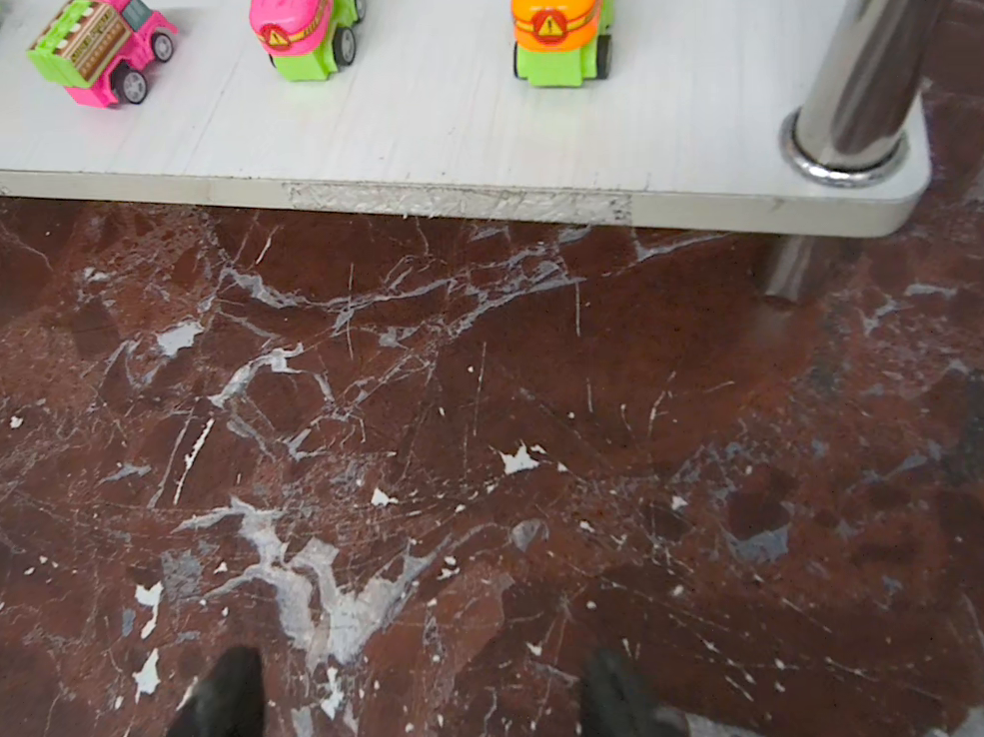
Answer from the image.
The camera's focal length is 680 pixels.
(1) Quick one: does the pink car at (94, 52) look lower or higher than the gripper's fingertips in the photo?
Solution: higher
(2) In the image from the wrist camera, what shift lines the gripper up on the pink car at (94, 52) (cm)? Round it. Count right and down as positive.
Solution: (-12, -5)
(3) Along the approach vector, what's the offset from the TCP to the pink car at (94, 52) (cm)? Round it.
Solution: 21
